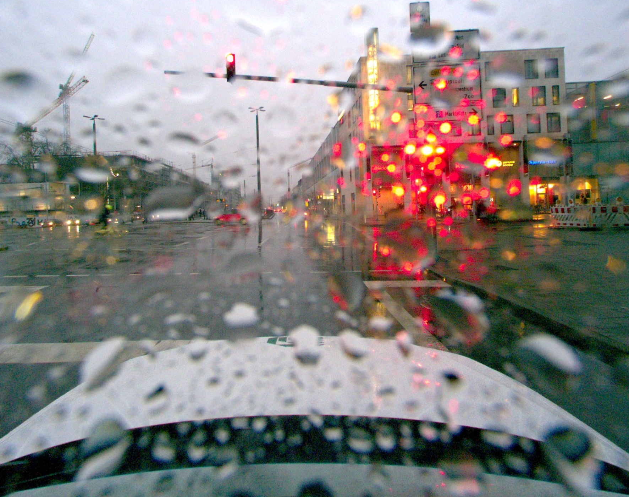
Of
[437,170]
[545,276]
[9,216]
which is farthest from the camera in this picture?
[9,216]

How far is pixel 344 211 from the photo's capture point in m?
56.7

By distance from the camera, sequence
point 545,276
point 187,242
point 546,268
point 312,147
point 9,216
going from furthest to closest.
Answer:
point 9,216 > point 312,147 > point 187,242 > point 546,268 > point 545,276

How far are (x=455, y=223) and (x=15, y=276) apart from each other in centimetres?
2340

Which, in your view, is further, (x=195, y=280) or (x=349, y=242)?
(x=349, y=242)

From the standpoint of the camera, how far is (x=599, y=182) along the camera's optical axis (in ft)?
57.8

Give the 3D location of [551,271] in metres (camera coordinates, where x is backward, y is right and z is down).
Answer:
(-7.58, 4.85, 0.43)

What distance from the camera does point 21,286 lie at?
6.48 metres

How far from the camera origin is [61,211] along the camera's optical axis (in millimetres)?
66443

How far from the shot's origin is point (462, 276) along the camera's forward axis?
7330 millimetres

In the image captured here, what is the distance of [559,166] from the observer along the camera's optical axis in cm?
2578

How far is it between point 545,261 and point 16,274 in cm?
1234

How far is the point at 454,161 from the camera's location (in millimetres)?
48448

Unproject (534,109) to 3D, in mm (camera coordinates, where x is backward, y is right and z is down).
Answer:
(-9771, 6174, -3894)

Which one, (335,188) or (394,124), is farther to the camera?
(335,188)

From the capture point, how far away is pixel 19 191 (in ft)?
202

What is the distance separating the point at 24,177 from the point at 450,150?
292 ft

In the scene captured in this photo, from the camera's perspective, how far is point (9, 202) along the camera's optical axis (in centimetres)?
6176

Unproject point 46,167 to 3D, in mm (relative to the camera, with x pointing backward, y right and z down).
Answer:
(-68607, -57731, -17012)

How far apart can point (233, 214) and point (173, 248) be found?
66.7 ft

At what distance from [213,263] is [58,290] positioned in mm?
3551

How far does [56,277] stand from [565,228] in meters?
20.1
